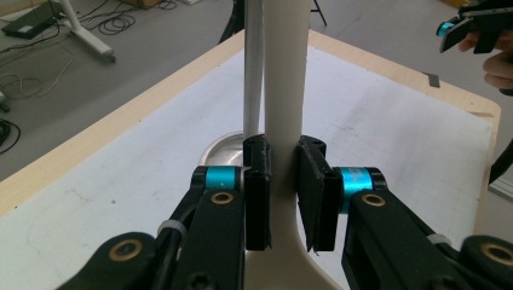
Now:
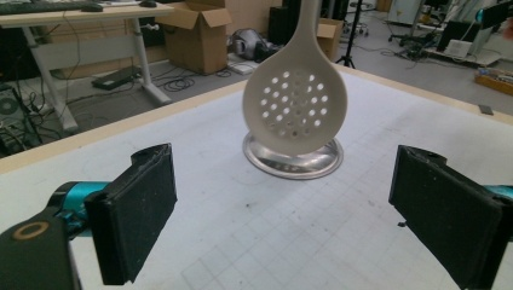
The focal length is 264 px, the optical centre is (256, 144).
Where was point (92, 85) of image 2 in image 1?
[4, 33]
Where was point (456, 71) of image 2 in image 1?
out of view
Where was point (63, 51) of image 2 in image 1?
out of view
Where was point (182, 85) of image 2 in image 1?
[120, 25]
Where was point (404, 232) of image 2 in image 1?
hidden
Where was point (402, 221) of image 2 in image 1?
hidden
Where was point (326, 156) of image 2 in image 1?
hidden
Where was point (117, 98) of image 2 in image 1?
[44, 50]
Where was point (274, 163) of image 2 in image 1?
hidden
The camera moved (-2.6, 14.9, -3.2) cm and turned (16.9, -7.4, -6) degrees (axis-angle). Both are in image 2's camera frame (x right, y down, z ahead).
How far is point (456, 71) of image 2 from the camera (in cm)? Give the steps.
In image 1: out of view, so can't triangulate
Estimated depth ≈ 270.6 cm
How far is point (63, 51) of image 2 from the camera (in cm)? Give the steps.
In image 1: out of view, so can't triangulate
Estimated depth ≈ 156.3 cm
